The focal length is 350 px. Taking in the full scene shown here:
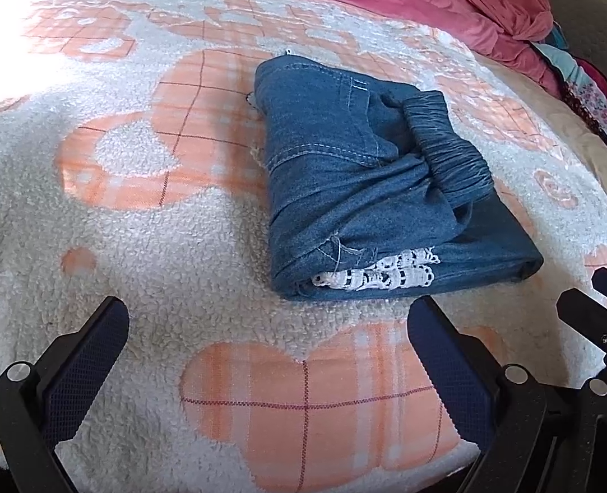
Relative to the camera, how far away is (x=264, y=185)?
20.0cm

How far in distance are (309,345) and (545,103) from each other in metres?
0.948

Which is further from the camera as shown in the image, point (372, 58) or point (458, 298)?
point (372, 58)

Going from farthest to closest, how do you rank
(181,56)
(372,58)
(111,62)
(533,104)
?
(533,104) > (372,58) > (181,56) > (111,62)

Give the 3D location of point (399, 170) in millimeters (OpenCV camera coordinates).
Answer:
(49, -37, 166)

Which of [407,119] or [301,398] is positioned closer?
[301,398]

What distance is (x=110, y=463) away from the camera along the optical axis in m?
0.103

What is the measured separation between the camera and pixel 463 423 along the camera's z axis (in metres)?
0.074

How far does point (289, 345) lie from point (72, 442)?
0.345 ft

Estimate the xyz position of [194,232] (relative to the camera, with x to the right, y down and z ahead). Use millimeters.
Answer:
(-54, -7, 166)

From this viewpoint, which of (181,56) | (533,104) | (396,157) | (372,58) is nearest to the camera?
(396,157)

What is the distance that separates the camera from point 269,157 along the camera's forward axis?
0.172m

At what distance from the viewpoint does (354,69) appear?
0.371 meters

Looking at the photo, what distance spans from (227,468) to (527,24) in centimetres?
135.6

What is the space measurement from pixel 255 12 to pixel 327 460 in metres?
0.553

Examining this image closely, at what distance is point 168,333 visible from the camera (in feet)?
0.447

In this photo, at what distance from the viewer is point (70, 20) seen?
0.284 metres

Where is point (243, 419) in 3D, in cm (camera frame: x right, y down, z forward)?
(-2.3, 7.4, 13.1)

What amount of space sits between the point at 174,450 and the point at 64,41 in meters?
0.381

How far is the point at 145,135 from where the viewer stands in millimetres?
198

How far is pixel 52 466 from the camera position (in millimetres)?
38

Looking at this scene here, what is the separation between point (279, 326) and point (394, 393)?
6.7cm
